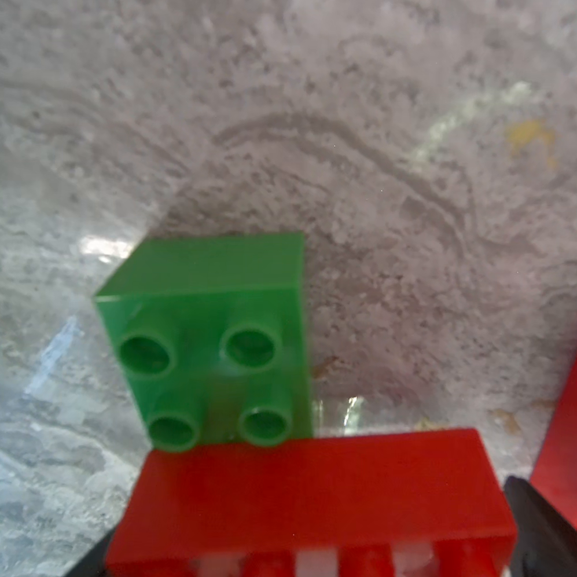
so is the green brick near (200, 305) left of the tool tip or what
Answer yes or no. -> Yes
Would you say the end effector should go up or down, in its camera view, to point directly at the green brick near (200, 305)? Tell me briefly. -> Needs to go up.
